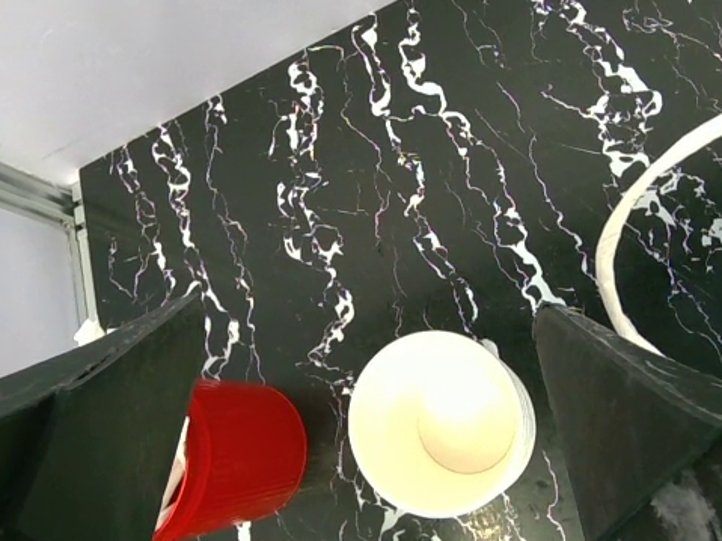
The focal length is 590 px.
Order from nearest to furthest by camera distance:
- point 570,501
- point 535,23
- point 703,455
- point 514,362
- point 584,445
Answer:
1. point 703,455
2. point 584,445
3. point 570,501
4. point 514,362
5. point 535,23

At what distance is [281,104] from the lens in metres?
0.563

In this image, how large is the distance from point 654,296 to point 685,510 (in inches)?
14.42

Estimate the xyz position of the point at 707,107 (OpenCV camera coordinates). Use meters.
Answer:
(0.258, -0.121, 0.422)

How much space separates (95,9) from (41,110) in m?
0.136

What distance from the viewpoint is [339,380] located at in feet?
1.568

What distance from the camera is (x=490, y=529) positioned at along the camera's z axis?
41.3 cm

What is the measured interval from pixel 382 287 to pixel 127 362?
38.0 cm

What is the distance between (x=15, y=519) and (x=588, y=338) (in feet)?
0.322

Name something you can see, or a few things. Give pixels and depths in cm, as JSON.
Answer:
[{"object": "red cup", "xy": [231, 455], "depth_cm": 37.6}]

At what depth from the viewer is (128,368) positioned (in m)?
0.108

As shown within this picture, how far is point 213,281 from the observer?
0.544m

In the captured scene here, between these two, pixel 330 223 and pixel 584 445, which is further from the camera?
pixel 330 223

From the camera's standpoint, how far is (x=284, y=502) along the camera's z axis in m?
0.463

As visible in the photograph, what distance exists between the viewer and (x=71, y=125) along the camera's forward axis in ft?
1.880

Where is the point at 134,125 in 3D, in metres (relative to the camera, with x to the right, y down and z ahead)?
(-0.233, -0.150, 0.603)

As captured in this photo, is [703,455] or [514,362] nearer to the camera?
[703,455]

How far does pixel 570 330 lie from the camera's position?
0.124 meters
